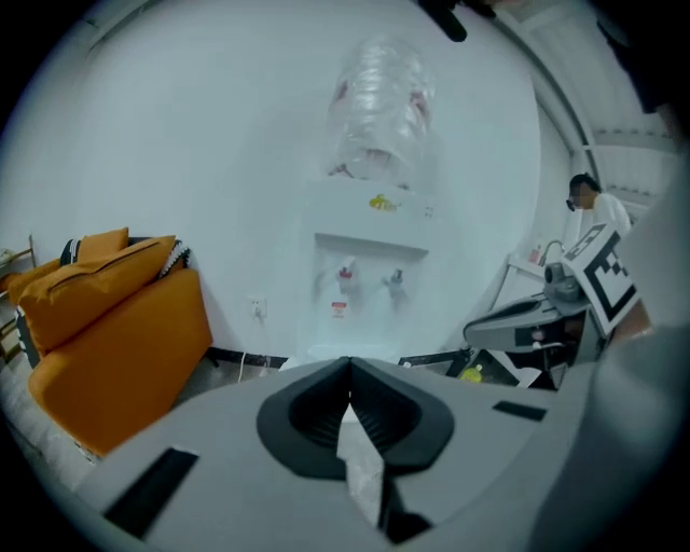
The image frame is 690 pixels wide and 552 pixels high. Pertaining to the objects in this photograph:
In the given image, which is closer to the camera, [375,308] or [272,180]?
[375,308]

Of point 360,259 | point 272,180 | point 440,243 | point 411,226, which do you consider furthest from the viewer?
point 440,243

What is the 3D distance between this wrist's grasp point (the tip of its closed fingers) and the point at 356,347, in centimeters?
33.8

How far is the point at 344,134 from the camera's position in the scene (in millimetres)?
285

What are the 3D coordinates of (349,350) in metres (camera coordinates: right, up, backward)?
(0.009, -0.194, -0.405)

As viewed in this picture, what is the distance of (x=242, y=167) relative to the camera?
0.439 meters

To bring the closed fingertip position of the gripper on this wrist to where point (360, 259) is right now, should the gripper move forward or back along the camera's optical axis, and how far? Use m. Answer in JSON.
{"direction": "forward", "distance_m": 0.235}

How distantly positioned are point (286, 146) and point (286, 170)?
89 millimetres

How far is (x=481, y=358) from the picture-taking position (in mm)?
866

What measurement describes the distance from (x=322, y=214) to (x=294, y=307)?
0.476 meters

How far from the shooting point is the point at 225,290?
1.907 feet

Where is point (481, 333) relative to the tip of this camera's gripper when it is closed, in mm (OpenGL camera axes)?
(133, -5, -26)

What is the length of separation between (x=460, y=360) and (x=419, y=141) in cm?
106.0

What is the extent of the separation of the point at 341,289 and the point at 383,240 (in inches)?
5.16

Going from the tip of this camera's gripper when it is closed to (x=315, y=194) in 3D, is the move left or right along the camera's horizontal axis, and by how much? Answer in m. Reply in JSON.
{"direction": "left", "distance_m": 0.061}

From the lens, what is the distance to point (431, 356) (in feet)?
2.958

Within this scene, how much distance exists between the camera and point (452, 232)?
62.9 cm

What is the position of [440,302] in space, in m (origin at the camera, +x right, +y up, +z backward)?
(0.476, -0.127, -0.751)

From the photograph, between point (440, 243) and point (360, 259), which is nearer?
point (360, 259)

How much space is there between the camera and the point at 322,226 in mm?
278

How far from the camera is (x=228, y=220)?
1.623 ft

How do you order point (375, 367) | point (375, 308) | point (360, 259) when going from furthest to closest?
point (375, 308)
point (360, 259)
point (375, 367)

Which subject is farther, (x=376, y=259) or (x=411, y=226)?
(x=376, y=259)

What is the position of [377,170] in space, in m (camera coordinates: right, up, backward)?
(0.071, 0.239, -0.323)

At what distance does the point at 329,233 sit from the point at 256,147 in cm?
47.9

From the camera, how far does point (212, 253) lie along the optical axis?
52.4 centimetres

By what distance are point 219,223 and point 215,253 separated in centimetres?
11.9
